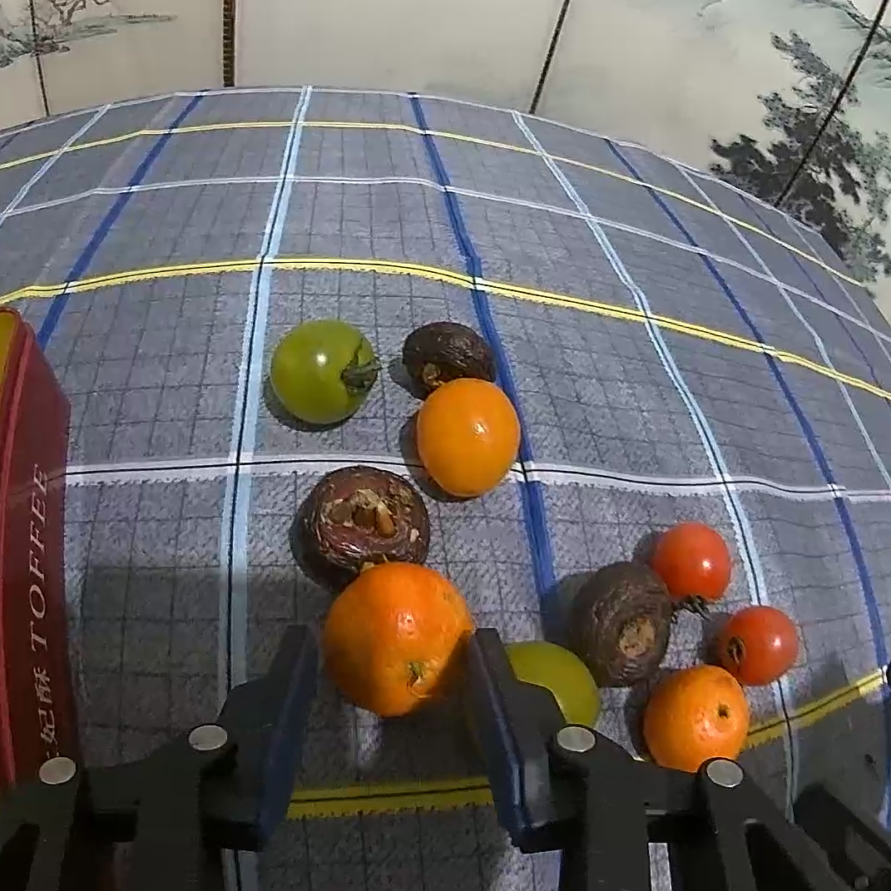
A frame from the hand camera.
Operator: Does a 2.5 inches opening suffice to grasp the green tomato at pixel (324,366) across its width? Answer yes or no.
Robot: yes
